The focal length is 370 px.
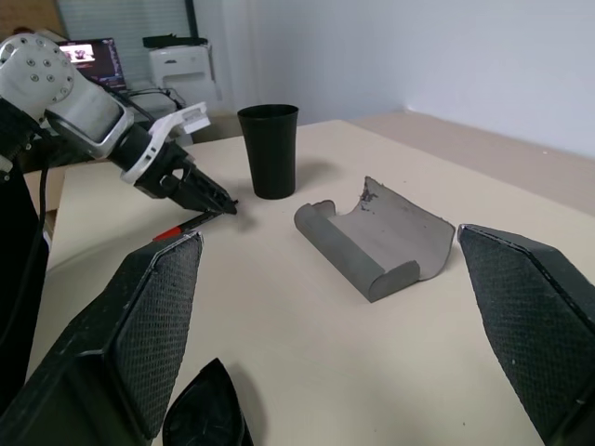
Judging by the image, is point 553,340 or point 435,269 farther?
point 435,269

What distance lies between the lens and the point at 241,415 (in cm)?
21.3

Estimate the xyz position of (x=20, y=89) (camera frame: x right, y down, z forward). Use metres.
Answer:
(-0.230, -0.112, 0.304)

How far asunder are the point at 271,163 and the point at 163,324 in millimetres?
409

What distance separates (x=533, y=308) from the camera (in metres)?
0.070

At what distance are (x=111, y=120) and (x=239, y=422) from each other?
0.305 meters

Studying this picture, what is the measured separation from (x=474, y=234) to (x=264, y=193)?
416 mm

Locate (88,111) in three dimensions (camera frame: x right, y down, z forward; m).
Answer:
(-0.197, -0.107, 0.348)

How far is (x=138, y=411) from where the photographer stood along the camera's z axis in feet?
0.209

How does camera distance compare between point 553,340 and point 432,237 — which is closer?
point 553,340

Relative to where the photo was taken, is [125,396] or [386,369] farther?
[386,369]

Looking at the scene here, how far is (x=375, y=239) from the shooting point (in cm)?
39.5

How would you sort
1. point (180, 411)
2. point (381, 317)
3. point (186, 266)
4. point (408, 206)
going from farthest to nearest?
point (408, 206) → point (381, 317) → point (180, 411) → point (186, 266)

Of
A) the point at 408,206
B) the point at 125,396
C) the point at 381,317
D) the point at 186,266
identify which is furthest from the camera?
the point at 408,206

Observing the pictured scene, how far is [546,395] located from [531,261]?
0.081ft

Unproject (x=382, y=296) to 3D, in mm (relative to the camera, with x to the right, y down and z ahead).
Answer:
(76, 63, 314)

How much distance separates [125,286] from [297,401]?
202 millimetres

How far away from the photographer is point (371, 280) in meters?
0.307

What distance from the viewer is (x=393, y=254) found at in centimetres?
36.8

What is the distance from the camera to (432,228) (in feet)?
1.220

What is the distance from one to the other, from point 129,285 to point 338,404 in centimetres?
20.5

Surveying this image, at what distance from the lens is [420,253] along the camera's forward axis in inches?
14.39

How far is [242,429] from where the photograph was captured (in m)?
0.208
